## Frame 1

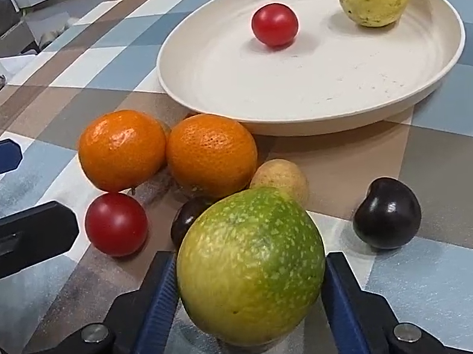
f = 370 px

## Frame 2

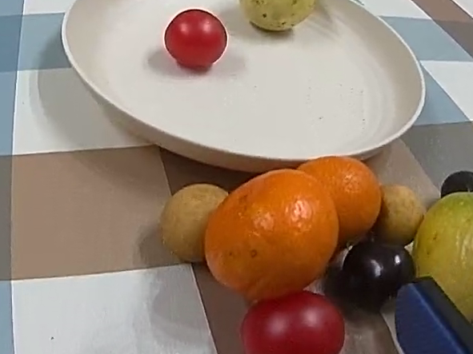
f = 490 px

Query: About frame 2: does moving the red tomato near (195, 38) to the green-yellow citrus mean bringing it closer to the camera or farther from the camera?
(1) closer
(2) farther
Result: 1
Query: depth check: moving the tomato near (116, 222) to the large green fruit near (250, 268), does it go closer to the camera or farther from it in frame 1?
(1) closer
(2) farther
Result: 1
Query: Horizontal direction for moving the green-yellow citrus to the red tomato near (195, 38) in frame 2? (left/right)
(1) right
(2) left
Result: 2
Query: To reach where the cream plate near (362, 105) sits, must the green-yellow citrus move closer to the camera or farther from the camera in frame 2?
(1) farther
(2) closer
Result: 1
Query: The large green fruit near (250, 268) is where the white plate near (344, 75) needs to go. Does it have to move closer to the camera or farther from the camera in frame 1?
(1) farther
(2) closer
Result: 2
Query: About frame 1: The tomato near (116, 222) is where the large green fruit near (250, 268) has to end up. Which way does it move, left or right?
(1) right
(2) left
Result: 2
